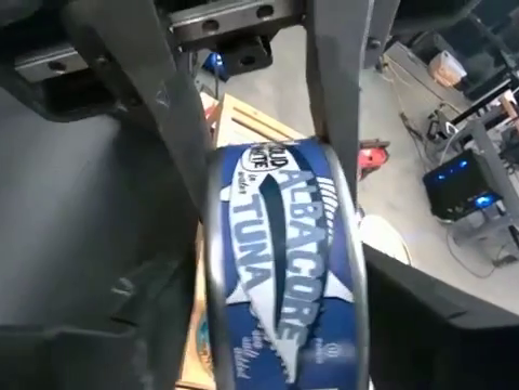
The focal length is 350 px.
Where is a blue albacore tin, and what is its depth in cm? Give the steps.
Pixel: (287, 291)
Edges: (207, 270), (363, 262)
Span in the image = √((363 − 207)² + (270 − 262)²) = 156 px
Real span ≈ 3.6 cm
Distance from the camera = focal length × real span / span in the image = 350 × 3.6 / 156 = 8.1 cm
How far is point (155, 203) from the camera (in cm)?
57.8
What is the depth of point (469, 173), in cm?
297.3
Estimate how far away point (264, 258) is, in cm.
8.2
